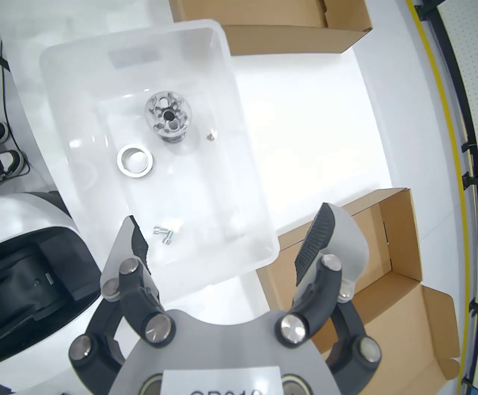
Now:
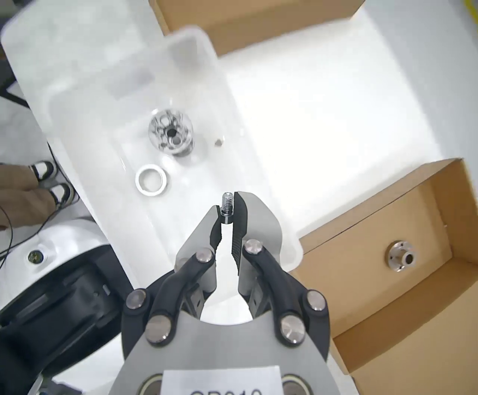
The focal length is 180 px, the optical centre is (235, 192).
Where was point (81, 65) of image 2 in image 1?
[78, 25]
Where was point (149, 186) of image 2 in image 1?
[131, 166]
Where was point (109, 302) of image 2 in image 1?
[51, 292]
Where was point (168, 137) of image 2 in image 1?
[166, 120]
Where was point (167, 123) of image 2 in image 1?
[166, 105]
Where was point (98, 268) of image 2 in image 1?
[42, 253]
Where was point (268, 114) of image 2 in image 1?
[261, 120]
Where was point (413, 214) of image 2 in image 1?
[365, 228]
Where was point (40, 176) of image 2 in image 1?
out of view
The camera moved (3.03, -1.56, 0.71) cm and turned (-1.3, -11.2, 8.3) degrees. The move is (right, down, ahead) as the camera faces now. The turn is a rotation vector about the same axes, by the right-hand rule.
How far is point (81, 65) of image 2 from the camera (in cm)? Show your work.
Match in image 1: (78, 25)
Lens distortion: too large to triangulate
Depth by eye ≈ 27.5 cm
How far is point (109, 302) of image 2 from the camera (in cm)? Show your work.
Match in image 1: (51, 292)
Lens distortion: too large to triangulate
Depth by eye ≈ 56.4 cm
